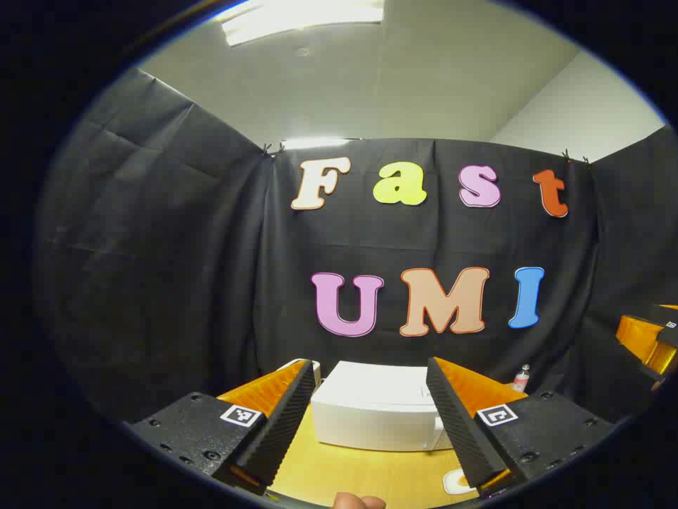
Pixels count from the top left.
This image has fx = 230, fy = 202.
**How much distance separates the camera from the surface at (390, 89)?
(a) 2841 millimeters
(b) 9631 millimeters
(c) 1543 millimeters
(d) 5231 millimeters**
(c) 1543 millimeters

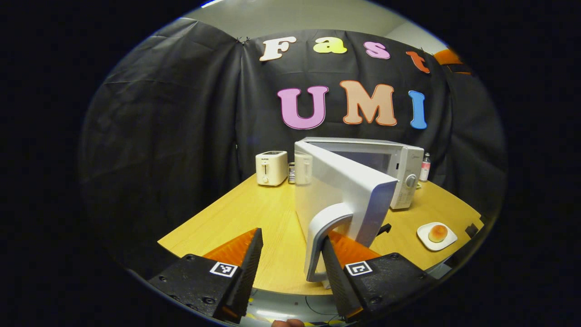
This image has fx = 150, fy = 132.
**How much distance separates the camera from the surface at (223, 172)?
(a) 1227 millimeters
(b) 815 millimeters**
(b) 815 millimeters

